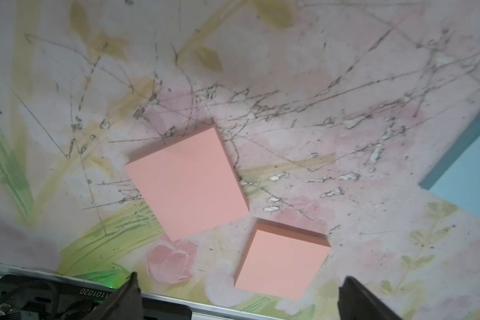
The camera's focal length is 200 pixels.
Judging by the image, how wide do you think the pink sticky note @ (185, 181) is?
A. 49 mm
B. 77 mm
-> B
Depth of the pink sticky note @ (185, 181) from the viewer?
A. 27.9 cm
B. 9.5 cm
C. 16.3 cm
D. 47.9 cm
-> C
